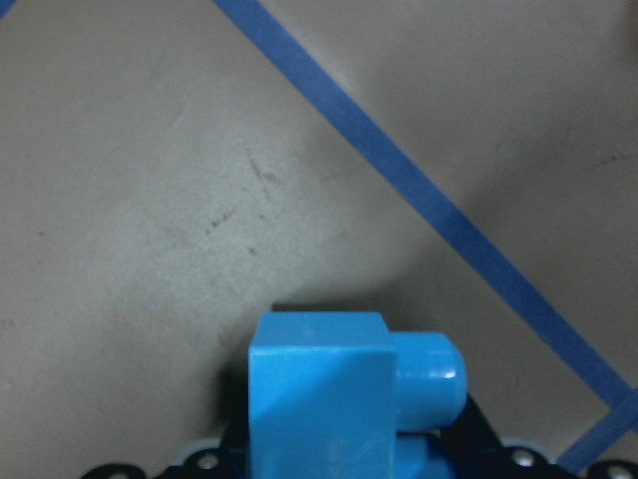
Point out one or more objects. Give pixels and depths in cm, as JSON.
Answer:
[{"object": "block", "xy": [320, 400], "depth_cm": 11.2}]

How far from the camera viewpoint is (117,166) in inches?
5.82

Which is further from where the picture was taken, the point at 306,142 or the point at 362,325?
the point at 306,142

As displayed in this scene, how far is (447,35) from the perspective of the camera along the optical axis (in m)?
0.142

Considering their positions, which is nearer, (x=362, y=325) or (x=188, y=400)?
(x=362, y=325)

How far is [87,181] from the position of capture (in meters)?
0.148

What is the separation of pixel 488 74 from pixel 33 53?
0.142m

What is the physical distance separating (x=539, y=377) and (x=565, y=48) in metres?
0.107

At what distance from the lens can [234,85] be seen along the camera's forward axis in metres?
0.144

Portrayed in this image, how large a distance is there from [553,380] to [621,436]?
33 mm

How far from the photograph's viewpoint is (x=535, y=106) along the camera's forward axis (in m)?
0.145

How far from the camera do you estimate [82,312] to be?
155 mm

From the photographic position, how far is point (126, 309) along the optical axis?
0.154 m

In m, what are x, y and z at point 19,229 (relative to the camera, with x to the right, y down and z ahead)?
(-0.099, -0.004, 0.151)

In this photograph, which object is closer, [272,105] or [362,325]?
[362,325]

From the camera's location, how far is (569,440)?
16.1cm

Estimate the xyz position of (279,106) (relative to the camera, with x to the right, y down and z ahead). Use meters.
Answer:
(-0.013, -0.042, 0.145)

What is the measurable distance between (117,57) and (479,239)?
0.421ft
